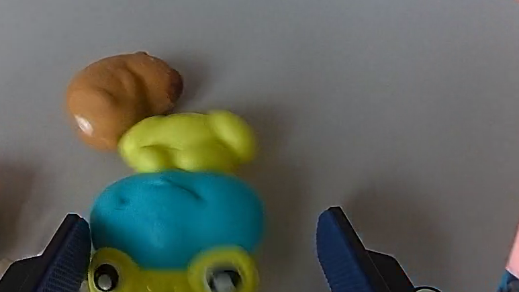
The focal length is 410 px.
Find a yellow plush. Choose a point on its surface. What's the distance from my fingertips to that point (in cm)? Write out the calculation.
Where the fingertips would meet: pixel (206, 228), depth ≈ 12.9 cm
Yellow plush: pixel (215, 139), depth ≈ 13.2 cm
Ahead = object depth - fingertip depth = 13.2 - 12.9 = 0.3 cm
Right of the fingertips ≈ 0.3 cm
Down from the fingertips ≈ -2.9 cm
Distance = √(ahead² + right² + down²) = √(0.3² + 0.3² + (-2.9)²) = 2.9 cm
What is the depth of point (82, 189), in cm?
15.4
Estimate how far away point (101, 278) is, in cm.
10.8
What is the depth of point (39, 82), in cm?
20.0
